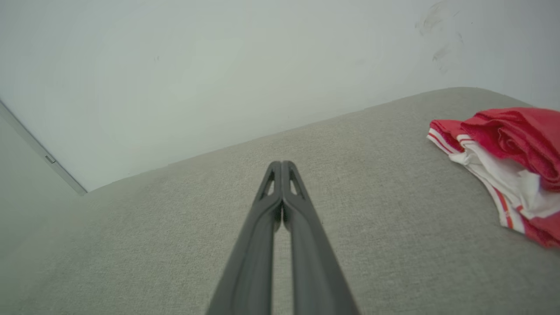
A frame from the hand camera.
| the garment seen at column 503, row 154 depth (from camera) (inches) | 7.8 |
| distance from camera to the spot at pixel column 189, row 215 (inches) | 12.8 |
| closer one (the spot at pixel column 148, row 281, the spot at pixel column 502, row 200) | spot at pixel column 502, row 200 |
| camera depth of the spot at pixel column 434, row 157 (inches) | 10.5 |
